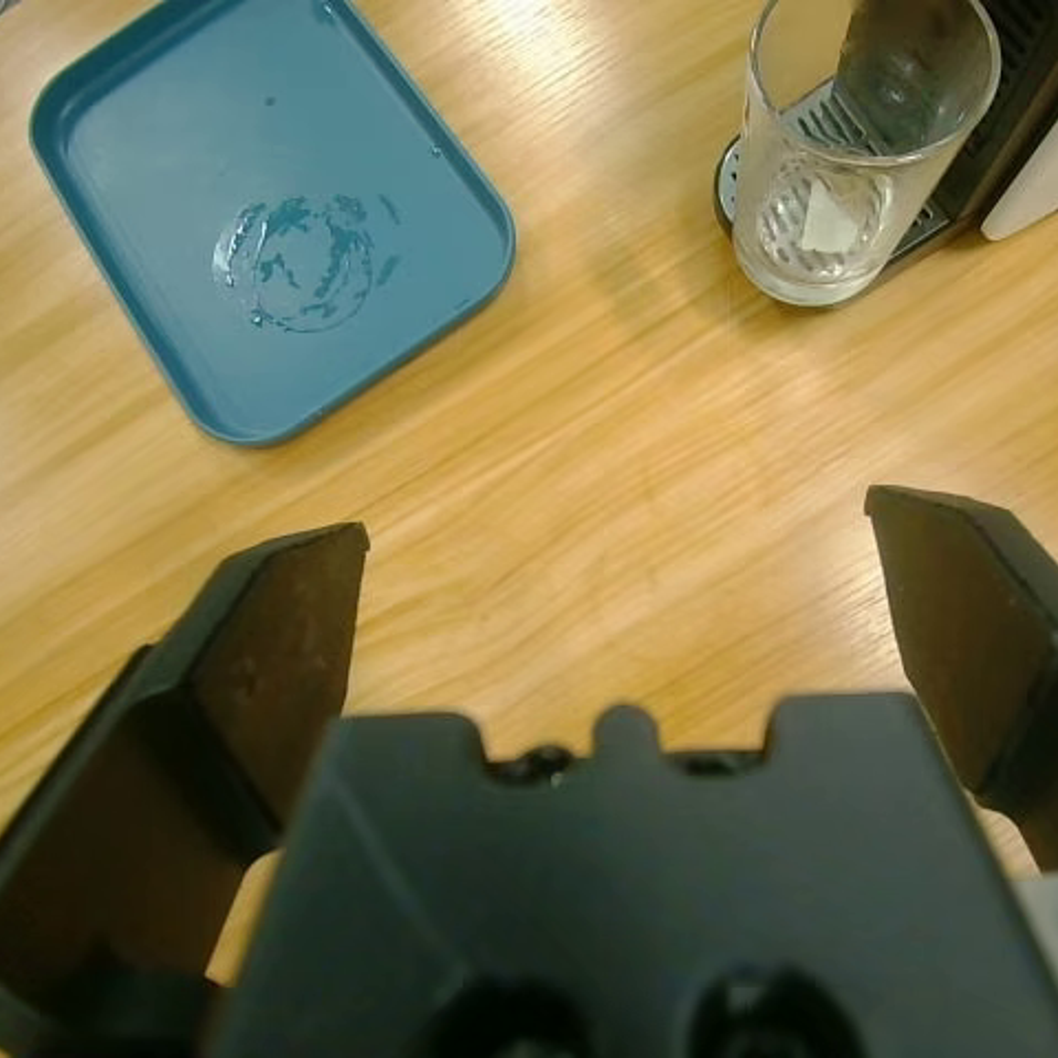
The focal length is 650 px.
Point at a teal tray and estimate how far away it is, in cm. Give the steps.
Pixel: (144, 309)
Edge pixels: (115, 293), (418, 91)
Apparent span = √((418 − 115)² + (293 − 91)²) = 364 px
Real span ≈ 17.1 cm
Depth = focal length × real span / apparent span = 650 × 17.1 / 364 = 30.5 cm
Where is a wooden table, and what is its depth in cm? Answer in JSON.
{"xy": [627, 422], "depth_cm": 29.1}
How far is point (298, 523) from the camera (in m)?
0.292
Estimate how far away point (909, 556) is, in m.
0.109
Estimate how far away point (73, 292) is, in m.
0.311
